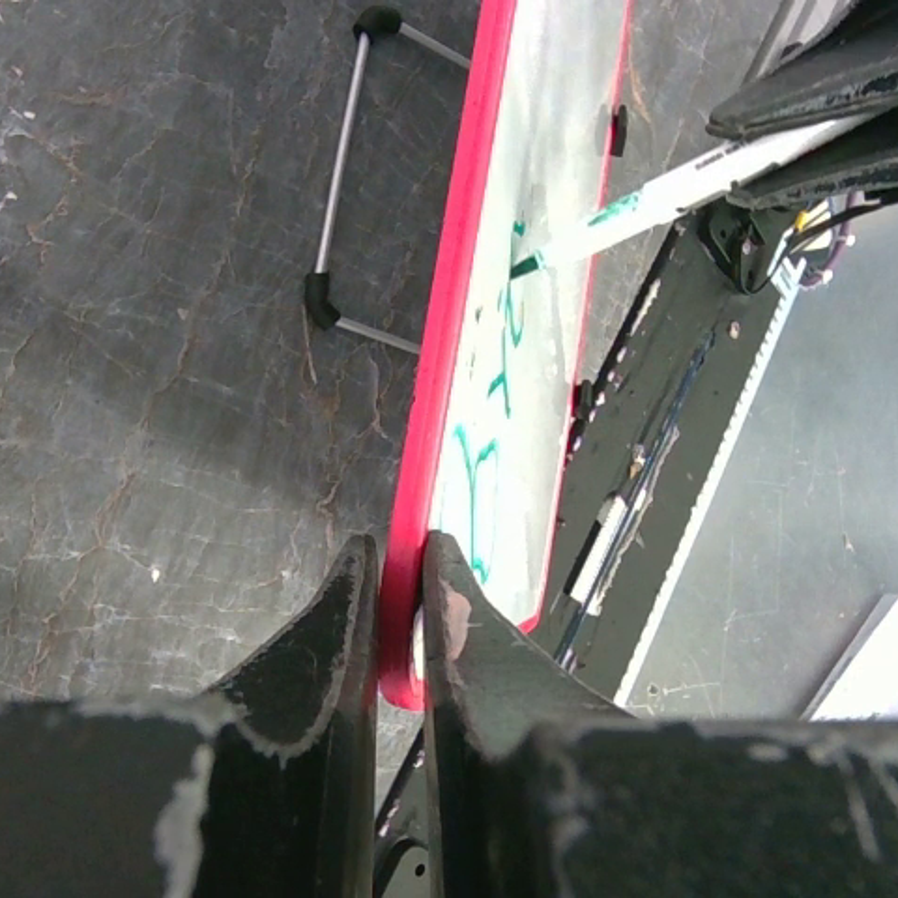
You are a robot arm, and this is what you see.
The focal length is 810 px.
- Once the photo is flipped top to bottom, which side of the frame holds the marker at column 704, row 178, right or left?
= right
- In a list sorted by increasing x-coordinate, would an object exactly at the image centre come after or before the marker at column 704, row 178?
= before
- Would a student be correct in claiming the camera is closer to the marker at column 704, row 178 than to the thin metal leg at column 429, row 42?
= yes
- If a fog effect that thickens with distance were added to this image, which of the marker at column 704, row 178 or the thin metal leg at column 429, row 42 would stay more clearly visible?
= the marker
